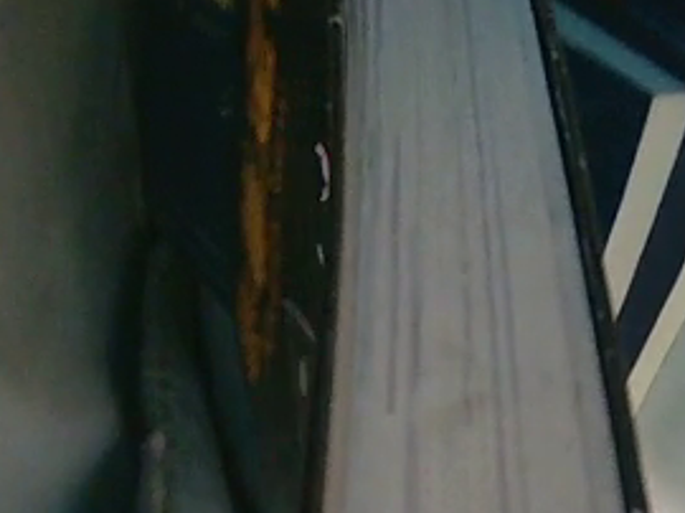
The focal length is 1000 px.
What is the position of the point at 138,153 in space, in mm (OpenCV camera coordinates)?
(-62, -30, 322)

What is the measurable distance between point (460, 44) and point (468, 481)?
3.9 centimetres

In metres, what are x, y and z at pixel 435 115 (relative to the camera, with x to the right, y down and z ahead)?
(0.007, -0.011, 0.079)

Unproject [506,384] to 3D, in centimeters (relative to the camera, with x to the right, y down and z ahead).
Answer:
(1.1, 0.8, 6.5)

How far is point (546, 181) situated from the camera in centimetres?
7.5

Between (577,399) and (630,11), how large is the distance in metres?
0.112

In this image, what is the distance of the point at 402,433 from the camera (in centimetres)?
6.3

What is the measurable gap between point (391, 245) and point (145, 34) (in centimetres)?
23.8

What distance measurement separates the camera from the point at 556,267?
0.230ft

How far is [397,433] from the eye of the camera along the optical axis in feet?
0.207

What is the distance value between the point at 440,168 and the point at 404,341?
0.015 meters

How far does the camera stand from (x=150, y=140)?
12.38 inches

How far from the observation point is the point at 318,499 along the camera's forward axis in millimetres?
60

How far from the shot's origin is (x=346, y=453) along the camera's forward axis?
0.062 m

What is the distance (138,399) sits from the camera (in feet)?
1.003

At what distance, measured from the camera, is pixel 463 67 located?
82mm
